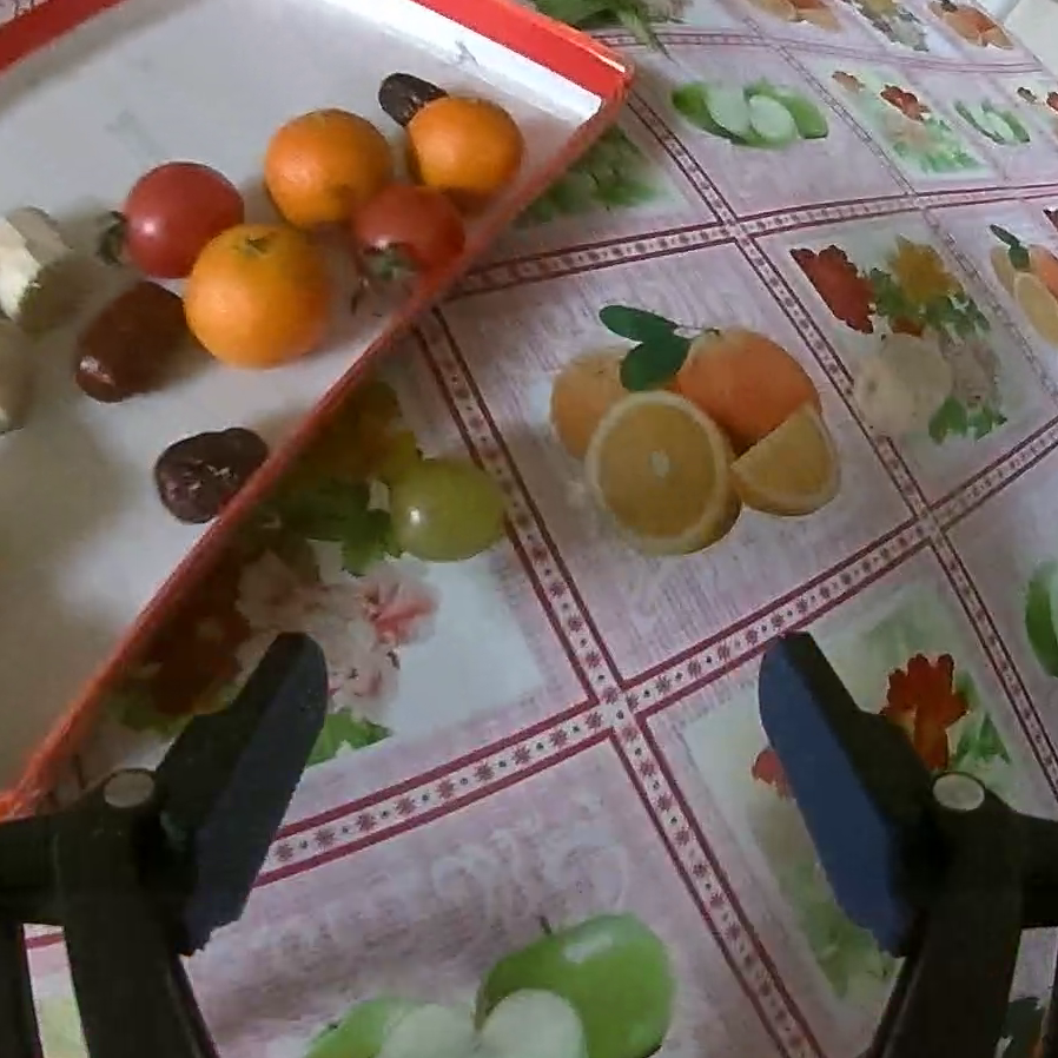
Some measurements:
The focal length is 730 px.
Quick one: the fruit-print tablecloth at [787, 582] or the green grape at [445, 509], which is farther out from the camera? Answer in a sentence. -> Of the green grape at [445, 509] and the fruit-print tablecloth at [787, 582], the camera is farther from the fruit-print tablecloth.
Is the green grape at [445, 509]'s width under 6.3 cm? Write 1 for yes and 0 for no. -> 1
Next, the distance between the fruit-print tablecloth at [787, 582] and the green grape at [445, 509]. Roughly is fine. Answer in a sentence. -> A straight line from the fruit-print tablecloth at [787, 582] to the green grape at [445, 509] would be 9 cm long.
